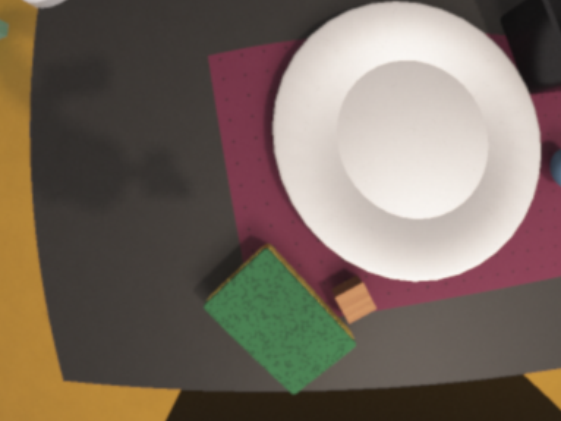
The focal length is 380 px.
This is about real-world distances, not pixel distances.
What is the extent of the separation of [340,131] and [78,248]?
265 mm

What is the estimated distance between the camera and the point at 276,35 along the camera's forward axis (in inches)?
12.32

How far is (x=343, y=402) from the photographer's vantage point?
74.0 centimetres

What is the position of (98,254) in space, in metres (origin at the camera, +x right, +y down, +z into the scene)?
(-0.173, 0.036, 0.330)

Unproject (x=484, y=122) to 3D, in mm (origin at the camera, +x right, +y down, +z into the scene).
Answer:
(185, -88, 309)

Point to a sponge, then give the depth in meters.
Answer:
(280, 320), 0.300 meters

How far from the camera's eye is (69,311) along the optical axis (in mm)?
334

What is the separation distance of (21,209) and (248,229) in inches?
54.25

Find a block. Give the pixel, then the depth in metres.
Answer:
(353, 298), 0.300 metres

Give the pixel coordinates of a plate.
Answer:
[406, 141]

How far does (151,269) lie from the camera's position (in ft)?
1.08

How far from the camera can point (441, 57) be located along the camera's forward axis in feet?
1.00

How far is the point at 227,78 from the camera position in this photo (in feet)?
1.04

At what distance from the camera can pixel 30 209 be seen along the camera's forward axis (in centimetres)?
126.8

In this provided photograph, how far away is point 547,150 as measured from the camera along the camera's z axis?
313 mm
